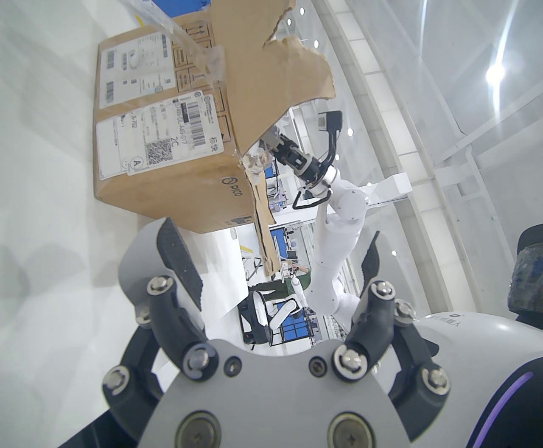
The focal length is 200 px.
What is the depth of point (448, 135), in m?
4.094
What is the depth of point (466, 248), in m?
4.379
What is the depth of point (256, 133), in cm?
19.6
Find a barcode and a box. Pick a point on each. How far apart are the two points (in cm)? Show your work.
Barcode: at (159, 151), depth ≈ 21.1 cm
Box: at (174, 134), depth ≈ 21.4 cm
Gap in the image plane ≈ 2.4 cm
Depth gap = 21.4 − 21.1 = 0.3 cm
Distance = √(gap in the image plane² + depth gap²) = √(2.4² + 0.3²) = 2.4 cm
